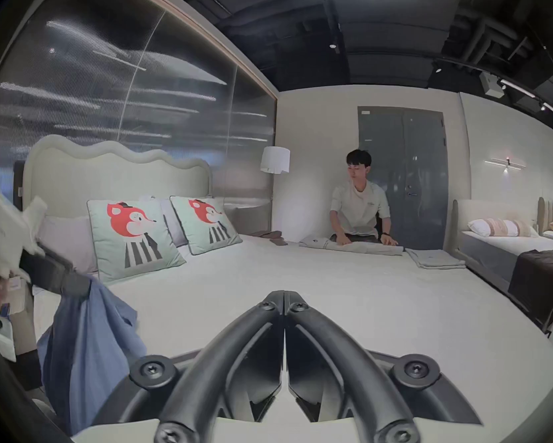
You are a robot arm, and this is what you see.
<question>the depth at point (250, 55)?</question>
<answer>2768 millimetres</answer>
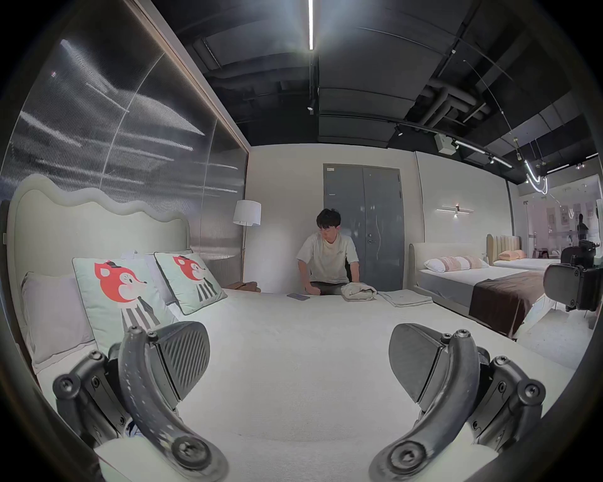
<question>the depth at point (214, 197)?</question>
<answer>2010 millimetres</answer>
